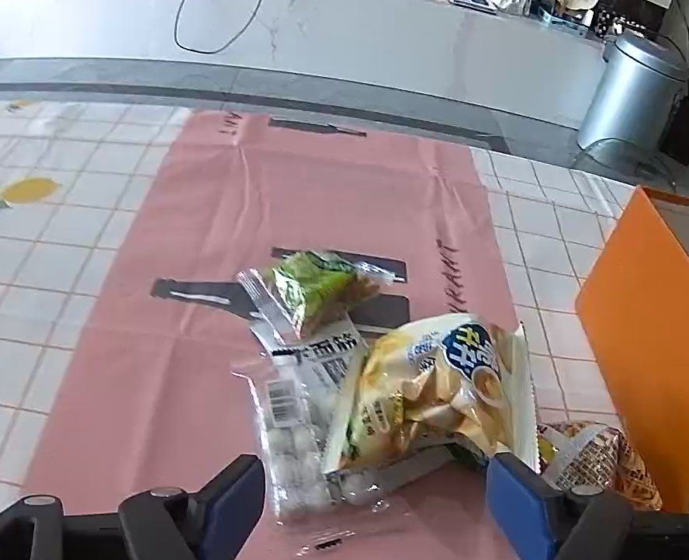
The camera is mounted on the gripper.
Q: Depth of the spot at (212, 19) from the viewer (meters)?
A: 1.581 m
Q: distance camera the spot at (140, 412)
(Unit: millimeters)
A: 303 mm
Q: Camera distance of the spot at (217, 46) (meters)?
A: 1.636 m
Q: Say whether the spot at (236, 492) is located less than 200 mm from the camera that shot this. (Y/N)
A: Y
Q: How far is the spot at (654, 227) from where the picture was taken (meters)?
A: 0.340 m
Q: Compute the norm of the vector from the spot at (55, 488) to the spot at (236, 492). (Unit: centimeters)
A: 20.0 cm
